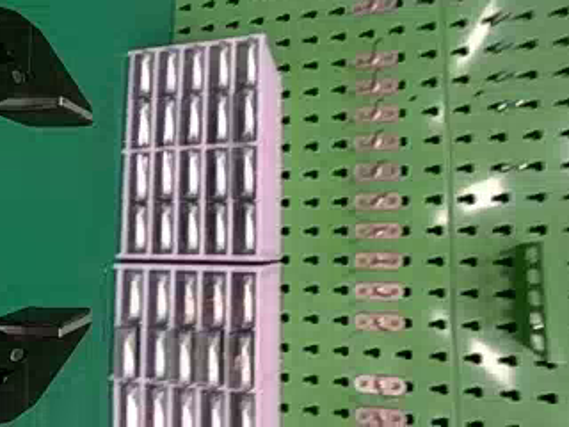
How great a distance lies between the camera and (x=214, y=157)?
552mm

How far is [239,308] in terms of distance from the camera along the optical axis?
20.21 inches

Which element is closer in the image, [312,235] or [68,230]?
[68,230]

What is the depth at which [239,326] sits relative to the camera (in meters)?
0.510

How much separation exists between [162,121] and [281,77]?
9.70 inches

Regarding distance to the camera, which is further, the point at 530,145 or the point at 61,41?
the point at 530,145

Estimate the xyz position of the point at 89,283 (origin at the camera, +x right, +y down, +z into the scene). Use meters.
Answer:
(-0.261, 0.094, 0.494)

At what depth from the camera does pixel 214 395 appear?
51.1 centimetres

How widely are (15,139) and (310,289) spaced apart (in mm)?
483

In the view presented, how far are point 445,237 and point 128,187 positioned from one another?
1.634ft

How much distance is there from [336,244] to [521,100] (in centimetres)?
36.9

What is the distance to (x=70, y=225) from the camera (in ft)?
1.508

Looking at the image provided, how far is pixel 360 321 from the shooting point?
0.632 meters

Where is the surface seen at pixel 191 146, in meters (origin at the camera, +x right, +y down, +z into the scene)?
(-0.137, -0.097, 0.553)

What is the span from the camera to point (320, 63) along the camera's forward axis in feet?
2.269

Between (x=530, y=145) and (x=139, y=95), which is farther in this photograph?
(x=530, y=145)

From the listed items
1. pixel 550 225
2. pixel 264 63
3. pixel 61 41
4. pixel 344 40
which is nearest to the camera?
pixel 61 41

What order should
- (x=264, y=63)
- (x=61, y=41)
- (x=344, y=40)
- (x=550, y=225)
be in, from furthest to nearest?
(x=344, y=40) > (x=550, y=225) > (x=264, y=63) > (x=61, y=41)

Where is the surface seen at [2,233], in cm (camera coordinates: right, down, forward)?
(-28.5, 2.1, 36.6)

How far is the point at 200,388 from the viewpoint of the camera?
1.655 ft

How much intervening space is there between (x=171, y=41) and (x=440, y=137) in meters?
0.529

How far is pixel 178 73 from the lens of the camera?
22.30 inches

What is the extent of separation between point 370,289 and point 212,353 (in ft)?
0.908
